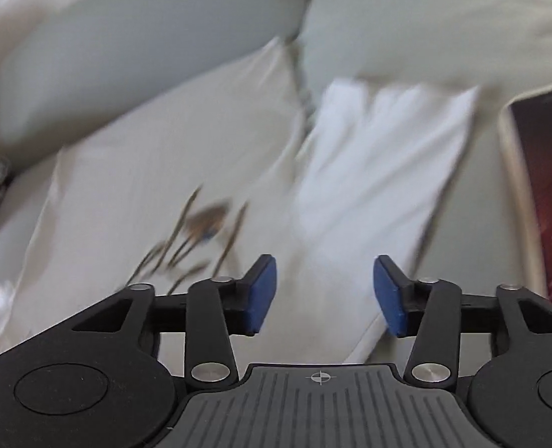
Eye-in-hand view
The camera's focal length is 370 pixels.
[request] What's the depth to pixel (151, 2) in mm? Roughly is fine. Answer in JSON.
[reply] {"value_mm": 546}
[request] So how far away from us is pixel (56, 274) in this picture in mm? Roughly is fine. Answer in JSON.
[reply] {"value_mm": 383}
[request] Estimate how far from the lens pixel (273, 86) is. Report lengths in mm. Roughly is fine. Answer in JSON.
[reply] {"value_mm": 461}
[request] Need to know if pixel (326, 64) is further from the camera than pixel (341, 299). Answer in JSON.
[reply] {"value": true}
[request] For pixel (432, 225) and pixel (198, 178), which is farther from the camera? Answer in JSON.
[reply] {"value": "pixel (198, 178)"}
